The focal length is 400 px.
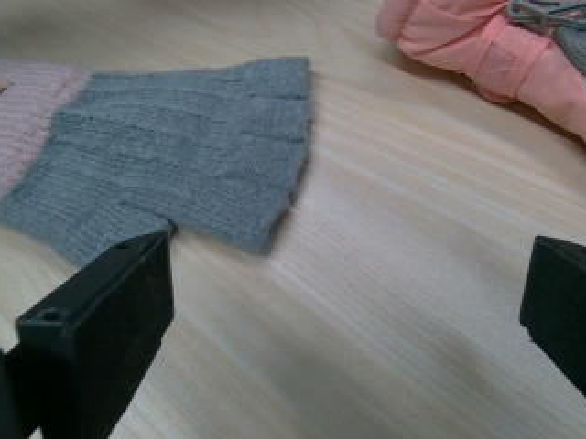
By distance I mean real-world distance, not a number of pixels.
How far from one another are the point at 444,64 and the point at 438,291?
0.303 ft

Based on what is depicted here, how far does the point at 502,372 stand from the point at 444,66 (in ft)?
0.381

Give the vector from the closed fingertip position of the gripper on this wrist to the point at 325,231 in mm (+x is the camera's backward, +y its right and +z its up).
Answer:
(-31, -1, 2)

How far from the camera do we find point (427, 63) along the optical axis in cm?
16.1

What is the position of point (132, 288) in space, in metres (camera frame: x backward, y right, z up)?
(-0.073, -0.029, -0.012)

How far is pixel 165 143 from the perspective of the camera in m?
0.164

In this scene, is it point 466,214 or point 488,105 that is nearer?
point 466,214

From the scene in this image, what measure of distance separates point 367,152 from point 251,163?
0.046m

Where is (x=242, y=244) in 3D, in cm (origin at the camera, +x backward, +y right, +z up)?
(-13.9, -1.7, -0.9)

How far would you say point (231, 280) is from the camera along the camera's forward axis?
0.138 m

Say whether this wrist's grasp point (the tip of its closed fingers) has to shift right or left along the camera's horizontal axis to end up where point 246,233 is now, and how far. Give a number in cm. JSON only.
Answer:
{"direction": "left", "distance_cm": 2.9}

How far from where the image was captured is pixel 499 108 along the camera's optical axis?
0.160 meters

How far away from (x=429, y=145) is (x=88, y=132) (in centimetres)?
14.4

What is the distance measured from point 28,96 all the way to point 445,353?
218mm

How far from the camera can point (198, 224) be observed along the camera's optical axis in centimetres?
14.4

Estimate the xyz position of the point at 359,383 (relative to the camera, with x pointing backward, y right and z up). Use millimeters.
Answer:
(-117, 20, -48)

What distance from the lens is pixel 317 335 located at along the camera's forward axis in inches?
4.93

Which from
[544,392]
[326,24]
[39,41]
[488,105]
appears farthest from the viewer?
[39,41]

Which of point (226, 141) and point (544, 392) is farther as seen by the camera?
point (226, 141)

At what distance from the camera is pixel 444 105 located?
165 mm

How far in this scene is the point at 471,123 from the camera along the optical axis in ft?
0.520

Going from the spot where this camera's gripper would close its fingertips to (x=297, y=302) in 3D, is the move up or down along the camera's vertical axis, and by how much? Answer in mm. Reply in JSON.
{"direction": "down", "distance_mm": 21}

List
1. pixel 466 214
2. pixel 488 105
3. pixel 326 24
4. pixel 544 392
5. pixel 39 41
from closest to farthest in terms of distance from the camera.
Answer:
pixel 544 392
pixel 466 214
pixel 488 105
pixel 326 24
pixel 39 41

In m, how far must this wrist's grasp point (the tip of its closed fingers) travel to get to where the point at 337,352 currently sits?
0.036

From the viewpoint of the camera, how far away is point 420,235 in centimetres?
13.7

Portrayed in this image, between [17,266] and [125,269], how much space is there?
0.356 ft
